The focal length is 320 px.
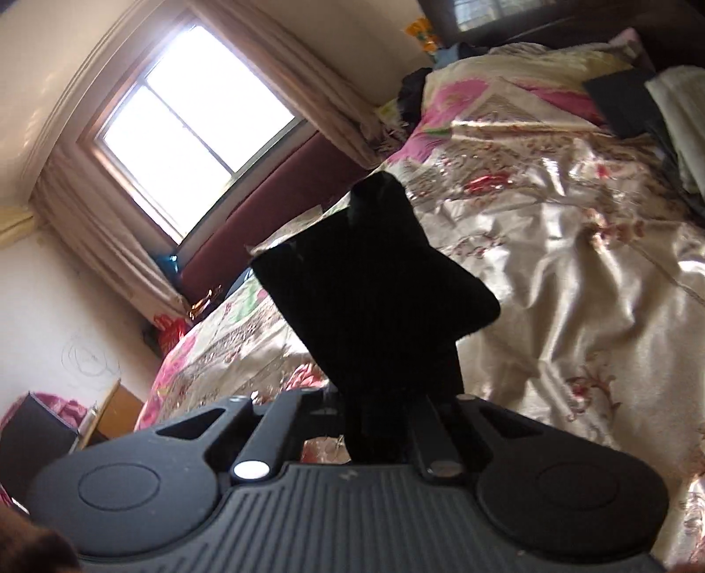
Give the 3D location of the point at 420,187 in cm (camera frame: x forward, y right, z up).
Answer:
(67.5, 15.8, 23.6)

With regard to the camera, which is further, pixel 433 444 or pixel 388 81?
pixel 388 81

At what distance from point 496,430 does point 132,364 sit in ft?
8.893

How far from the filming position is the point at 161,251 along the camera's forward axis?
90.46 inches

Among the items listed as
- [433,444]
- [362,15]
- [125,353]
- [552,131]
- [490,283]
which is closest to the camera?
[433,444]

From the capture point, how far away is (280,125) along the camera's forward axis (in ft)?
6.981

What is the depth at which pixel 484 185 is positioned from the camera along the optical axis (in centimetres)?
51.6

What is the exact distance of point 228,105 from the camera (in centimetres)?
201.6

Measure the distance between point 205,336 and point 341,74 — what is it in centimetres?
180.2

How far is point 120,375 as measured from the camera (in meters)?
1.960

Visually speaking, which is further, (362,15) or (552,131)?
(362,15)

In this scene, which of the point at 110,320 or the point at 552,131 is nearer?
the point at 552,131

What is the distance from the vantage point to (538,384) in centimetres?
22.3

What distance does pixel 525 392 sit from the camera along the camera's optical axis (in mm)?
227

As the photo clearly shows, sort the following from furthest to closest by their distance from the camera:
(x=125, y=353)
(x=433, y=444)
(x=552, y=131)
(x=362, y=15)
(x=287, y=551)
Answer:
1. (x=125, y=353)
2. (x=362, y=15)
3. (x=552, y=131)
4. (x=433, y=444)
5. (x=287, y=551)

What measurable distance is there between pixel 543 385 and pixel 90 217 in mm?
2845

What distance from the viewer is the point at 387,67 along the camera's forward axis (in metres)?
1.799

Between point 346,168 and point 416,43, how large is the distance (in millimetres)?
921

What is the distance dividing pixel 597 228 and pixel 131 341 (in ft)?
9.319

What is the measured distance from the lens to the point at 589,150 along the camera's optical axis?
0.325 metres

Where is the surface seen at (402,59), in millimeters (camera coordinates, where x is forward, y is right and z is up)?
(1738, 361, 1558)

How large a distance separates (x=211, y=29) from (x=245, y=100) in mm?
641

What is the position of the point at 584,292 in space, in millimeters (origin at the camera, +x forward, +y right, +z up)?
(240, 213, 3)
